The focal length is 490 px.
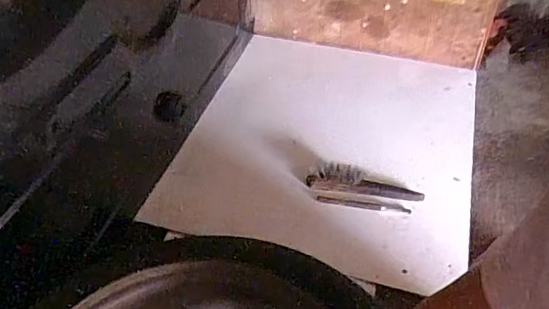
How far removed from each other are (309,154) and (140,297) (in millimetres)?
490

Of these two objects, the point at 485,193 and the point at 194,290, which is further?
the point at 485,193

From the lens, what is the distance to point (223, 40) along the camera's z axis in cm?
119.2

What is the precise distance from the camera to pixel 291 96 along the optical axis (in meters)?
1.085

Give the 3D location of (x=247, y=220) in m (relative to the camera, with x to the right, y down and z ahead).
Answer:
(-0.046, 0.114, 0.849)

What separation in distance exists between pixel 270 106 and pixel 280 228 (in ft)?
1.054

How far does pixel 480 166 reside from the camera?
1774 millimetres

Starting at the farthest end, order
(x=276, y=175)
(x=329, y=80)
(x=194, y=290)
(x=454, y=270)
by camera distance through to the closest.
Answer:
(x=329, y=80) > (x=276, y=175) > (x=454, y=270) > (x=194, y=290)

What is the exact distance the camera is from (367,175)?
2.954 ft

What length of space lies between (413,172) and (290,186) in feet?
0.777

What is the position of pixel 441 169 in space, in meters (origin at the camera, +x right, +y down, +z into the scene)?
(0.316, 0.028, 0.932)

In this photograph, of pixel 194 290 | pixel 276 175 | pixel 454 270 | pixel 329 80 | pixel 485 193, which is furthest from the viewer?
pixel 485 193

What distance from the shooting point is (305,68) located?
116.5cm

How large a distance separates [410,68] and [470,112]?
6.98 inches

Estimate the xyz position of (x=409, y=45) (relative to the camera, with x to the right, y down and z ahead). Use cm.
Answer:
(31.4, -25.4, 114.4)

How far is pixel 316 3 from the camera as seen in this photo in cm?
115.4

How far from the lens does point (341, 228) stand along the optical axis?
2.783ft

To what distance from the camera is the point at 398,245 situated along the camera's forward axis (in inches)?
32.33

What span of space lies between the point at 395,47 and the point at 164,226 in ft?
2.233

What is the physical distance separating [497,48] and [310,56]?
1.365 metres

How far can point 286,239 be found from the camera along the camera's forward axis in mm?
833

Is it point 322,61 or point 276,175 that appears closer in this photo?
point 276,175

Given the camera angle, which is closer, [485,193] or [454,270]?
[454,270]
